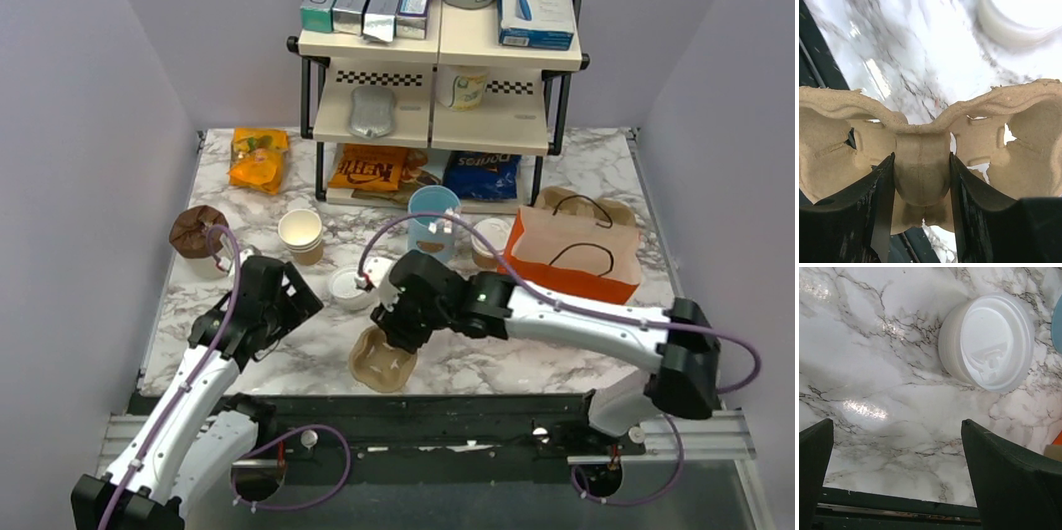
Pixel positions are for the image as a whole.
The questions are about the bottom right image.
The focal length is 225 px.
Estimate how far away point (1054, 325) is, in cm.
31.2
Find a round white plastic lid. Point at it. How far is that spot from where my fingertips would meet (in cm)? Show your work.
Where the fingertips would meet: at (897, 423), depth ≈ 14.9 cm
Round white plastic lid: at (988, 340), depth ≈ 22.3 cm
Forward = object depth − fingertip depth = 22.3 − 14.9 = 7.4 cm
Right of the fingertips ≈ 8.8 cm
Down from the fingertips ≈ -7.3 cm
Distance = √(forward² + right² + down²) = √(7.4² + 8.8² + (-7.3)²) = 13.6 cm
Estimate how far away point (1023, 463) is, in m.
0.07
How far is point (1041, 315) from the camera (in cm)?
30.3
